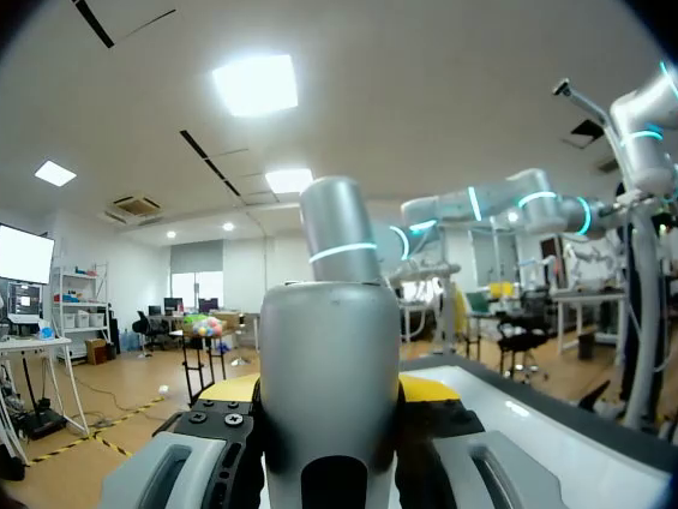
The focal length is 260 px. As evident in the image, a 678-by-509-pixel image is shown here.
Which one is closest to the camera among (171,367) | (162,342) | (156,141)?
(156,141)

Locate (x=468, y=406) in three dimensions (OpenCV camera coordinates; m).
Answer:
(0.258, 0.293, 0.386)

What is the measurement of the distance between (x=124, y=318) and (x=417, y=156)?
5934mm

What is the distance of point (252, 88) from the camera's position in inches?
61.78

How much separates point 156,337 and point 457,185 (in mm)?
6507

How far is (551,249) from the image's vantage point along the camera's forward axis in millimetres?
4399

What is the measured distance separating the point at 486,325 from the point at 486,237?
6.996 ft

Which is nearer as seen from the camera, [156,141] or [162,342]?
[156,141]

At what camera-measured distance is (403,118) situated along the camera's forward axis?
87.19 inches

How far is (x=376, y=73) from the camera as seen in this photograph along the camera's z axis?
1638 mm

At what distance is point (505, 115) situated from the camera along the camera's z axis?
1941 millimetres

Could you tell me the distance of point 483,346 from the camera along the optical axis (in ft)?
10.305

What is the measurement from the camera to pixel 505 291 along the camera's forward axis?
4.023 m

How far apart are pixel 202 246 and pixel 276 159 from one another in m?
3.318

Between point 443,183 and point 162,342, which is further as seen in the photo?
point 162,342

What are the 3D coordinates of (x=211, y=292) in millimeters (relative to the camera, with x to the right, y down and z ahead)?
(-2695, 778, 4875)

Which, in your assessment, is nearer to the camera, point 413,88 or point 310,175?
point 413,88

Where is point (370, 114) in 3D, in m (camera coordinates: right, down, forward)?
(0.303, -1.345, 2.167)

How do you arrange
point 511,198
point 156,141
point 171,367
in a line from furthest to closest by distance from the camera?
point 171,367, point 156,141, point 511,198

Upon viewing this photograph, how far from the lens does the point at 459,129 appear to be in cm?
231.1

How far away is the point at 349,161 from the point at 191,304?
14.450 feet

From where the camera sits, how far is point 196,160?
97.10 inches

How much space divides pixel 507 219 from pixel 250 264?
18.067 ft
